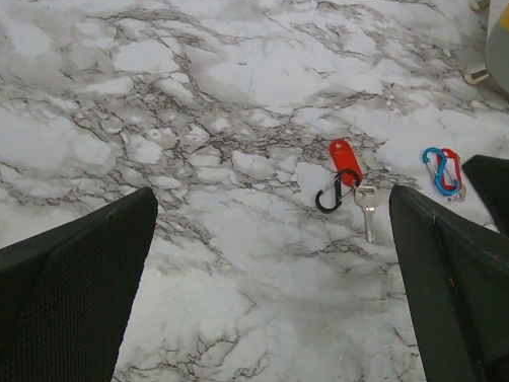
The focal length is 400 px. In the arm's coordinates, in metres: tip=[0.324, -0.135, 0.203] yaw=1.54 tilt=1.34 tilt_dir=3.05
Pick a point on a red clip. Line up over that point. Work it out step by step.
Red clip: pixel (342, 151)
Spot straight below the gripper: (226, 273)
Error right in the picture ≈ 0.104 m
Error up in the picture ≈ 0.115 m
Picture right, in the arm's axes = (cos(yaw), sin(yaw)) = (cos(1.54), sin(1.54)) = (0.031, 1.000)
Picture up, in the arm's axes = (-sin(yaw), cos(yaw)) = (-1.000, 0.031)
Move = error right × picture right + error up × picture up = 0.104 × (0.031, 1.000) + 0.115 × (-1.000, 0.031) = (-0.112, 0.108) m
Goal = tip + move = (0.324, -0.135) + (-0.112, 0.108) = (0.212, -0.027) m
Length of the move = √((-0.112)² + 0.108²) = 0.156 m
Lined up before the move (within 0.02 m)? 0.156 ≥ 0.02, so no
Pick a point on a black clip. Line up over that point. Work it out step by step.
Black clip: pixel (335, 181)
Spot straight below the gripper: (226, 273)
Error right in the picture ≈ 0.094 m
Error up in the picture ≈ 0.084 m
Picture right, in the arm's axes = (cos(yaw), sin(yaw)) = (cos(1.54), sin(1.54)) = (0.031, 1.000)
Picture up, in the arm's axes = (-sin(yaw), cos(yaw)) = (-1.000, 0.031)
Move = error right × picture right + error up × picture up = 0.094 × (0.031, 1.000) + 0.084 × (-1.000, 0.031) = (-0.081, 0.097) m
Goal = tip + move = (0.324, -0.135) + (-0.081, 0.097) = (0.243, -0.038) m
Length of the move = √((-0.081)² + 0.097²) = 0.126 m
Lined up before the move (within 0.02 m)? 0.126 ≥ 0.02, so no
